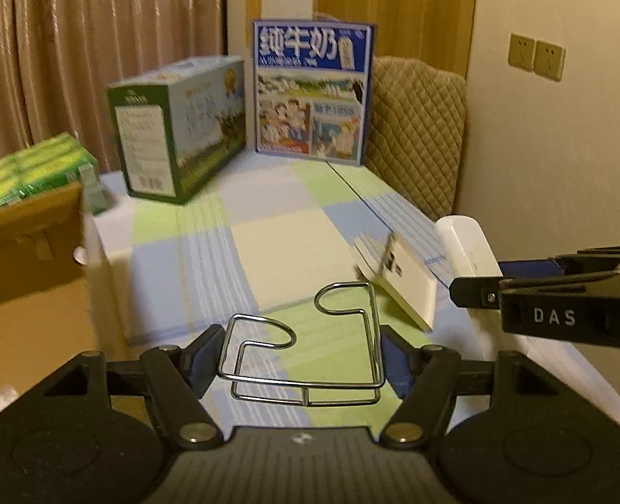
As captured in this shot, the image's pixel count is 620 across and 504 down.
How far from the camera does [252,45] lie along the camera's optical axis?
0.579 meters

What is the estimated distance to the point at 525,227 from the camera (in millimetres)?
843

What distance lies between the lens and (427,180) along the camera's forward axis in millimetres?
916

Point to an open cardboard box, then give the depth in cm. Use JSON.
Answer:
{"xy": [12, 294], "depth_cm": 34.1}

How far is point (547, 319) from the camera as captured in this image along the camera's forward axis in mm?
119

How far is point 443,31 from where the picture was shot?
761mm

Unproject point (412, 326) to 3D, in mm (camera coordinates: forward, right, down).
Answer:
(368, 112, 81)

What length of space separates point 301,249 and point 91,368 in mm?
398

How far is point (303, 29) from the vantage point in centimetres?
54.2

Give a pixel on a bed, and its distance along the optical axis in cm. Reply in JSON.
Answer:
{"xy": [235, 247], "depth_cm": 46.6}

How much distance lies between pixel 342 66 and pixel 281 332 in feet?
1.555

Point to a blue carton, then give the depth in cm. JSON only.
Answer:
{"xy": [311, 91], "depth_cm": 61.4}

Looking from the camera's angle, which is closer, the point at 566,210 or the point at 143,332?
the point at 143,332

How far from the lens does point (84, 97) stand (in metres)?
1.145

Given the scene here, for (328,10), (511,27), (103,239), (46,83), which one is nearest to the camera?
(103,239)

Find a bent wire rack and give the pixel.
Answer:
[305, 384]

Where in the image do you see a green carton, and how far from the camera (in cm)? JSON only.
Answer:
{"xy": [179, 129], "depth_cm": 47.9}

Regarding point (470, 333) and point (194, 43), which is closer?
point (470, 333)

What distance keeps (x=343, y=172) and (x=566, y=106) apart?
58.9cm

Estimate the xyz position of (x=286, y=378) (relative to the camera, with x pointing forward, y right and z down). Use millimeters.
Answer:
(314, -21, 117)

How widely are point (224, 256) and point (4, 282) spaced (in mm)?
310

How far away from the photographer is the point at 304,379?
0.312 meters

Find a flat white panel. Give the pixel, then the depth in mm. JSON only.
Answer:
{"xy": [399, 283], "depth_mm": 369}
